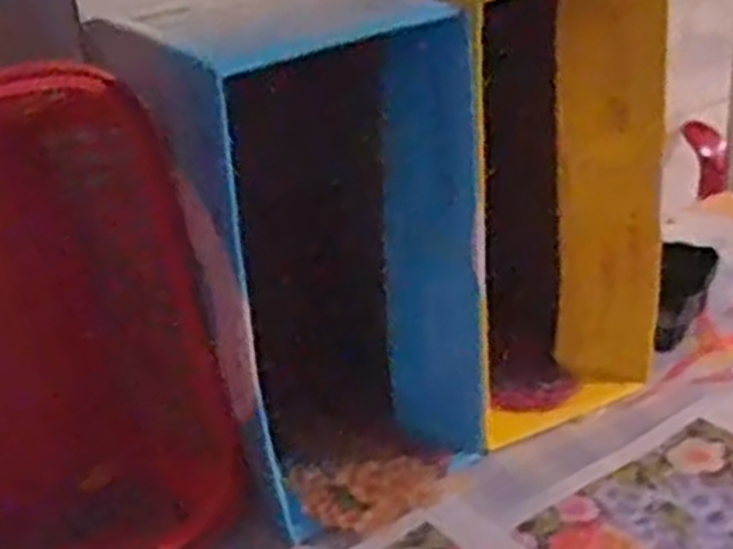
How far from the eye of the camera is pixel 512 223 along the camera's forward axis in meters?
0.551

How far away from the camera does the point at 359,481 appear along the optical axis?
1.593 ft

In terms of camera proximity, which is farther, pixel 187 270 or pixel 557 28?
pixel 557 28

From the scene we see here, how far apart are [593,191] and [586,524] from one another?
6.82 inches

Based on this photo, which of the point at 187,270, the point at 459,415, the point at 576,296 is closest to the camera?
the point at 187,270

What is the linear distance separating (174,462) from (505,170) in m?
0.231

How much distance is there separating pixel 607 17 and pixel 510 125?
7.7 centimetres

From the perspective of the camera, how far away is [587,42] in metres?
0.491

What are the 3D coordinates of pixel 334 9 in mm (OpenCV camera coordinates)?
(-14, -118, 448)

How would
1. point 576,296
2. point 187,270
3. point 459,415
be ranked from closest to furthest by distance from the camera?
point 187,270 < point 459,415 < point 576,296

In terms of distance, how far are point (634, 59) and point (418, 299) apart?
0.152 metres

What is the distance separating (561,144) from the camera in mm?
524

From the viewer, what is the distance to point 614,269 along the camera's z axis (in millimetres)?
537

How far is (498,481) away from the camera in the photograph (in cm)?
48.1

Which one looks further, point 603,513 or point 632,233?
point 632,233

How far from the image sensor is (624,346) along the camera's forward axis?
548mm

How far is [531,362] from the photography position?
0.567m

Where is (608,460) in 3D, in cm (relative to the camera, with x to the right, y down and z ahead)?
(11.8, 9.0, 49.2)

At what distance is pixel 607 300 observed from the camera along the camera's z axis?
0.545 metres

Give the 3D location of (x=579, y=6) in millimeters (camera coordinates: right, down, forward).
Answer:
(101, -127, 484)

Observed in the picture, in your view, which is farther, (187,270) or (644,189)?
(644,189)

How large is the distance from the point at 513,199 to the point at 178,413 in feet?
0.701

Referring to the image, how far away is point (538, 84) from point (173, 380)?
23.5 cm
